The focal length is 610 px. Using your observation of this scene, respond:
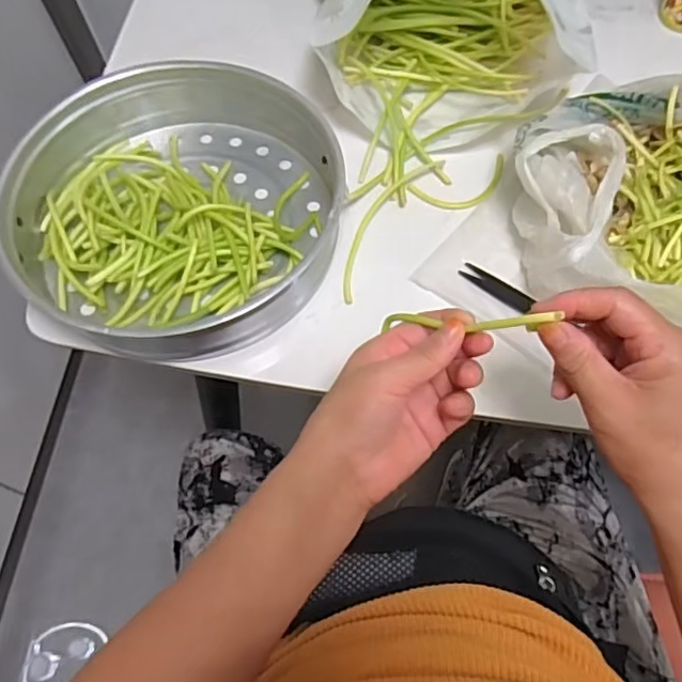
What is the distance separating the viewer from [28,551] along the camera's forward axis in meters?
1.169

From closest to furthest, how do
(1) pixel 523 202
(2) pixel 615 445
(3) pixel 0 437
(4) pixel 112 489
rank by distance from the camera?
(2) pixel 615 445 < (1) pixel 523 202 < (3) pixel 0 437 < (4) pixel 112 489

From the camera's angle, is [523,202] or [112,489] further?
[112,489]

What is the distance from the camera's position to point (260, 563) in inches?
12.25

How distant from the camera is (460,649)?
0.333 meters

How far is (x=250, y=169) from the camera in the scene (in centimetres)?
57.6

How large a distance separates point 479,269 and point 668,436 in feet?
0.828

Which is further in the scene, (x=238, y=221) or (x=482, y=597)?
(x=238, y=221)

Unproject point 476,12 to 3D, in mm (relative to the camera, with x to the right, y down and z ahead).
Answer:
(131, -310, 585)

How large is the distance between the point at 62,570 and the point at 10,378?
1.213 feet

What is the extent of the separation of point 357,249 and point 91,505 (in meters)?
0.915

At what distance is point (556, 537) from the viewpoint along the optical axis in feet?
1.803

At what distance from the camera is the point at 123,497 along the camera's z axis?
120.4 cm

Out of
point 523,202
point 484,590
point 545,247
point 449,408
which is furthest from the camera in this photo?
point 523,202

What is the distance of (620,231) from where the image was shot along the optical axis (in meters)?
0.498

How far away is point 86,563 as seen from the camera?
1.151m

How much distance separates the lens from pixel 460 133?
1.844 feet

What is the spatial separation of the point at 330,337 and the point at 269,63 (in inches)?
15.37

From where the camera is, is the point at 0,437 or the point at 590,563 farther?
the point at 0,437

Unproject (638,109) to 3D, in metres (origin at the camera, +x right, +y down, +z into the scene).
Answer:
(0.259, -0.199, 0.516)

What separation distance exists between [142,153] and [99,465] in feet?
2.709

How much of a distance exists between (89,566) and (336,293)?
90.5 cm

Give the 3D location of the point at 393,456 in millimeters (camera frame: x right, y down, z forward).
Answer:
(30, 64, 331)
